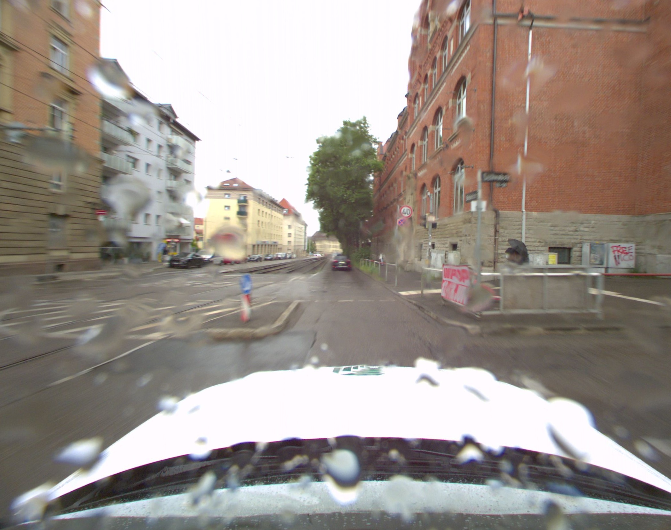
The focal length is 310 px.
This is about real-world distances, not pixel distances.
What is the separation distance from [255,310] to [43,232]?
2047 cm

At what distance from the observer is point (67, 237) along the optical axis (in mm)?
21087

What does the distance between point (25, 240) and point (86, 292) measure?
1068 cm

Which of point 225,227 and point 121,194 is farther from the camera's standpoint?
point 225,227

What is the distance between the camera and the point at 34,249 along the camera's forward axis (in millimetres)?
18933

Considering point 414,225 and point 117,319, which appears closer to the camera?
point 117,319

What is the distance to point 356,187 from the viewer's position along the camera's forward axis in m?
42.0

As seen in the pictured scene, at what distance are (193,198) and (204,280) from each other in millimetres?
33368

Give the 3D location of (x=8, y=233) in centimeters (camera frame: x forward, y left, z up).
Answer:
(1746, 1722, 173)

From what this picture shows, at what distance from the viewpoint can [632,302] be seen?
784 cm

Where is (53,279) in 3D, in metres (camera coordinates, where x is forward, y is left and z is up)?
(17.06, 14.50, -0.68)

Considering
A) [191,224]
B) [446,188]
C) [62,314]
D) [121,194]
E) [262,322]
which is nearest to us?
[262,322]

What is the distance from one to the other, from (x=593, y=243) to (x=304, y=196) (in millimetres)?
42809

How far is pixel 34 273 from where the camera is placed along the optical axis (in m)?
18.9

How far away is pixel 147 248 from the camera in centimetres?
3644

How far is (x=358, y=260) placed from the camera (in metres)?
35.8

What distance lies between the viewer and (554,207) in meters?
13.3

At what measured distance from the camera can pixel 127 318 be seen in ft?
23.6

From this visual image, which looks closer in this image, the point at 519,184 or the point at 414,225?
the point at 519,184

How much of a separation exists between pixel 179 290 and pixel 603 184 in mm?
18793

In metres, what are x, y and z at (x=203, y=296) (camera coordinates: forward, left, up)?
(10.56, 4.30, -1.02)

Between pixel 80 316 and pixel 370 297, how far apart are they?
24.6ft

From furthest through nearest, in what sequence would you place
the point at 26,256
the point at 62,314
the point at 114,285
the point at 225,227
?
the point at 225,227 > the point at 26,256 > the point at 114,285 > the point at 62,314
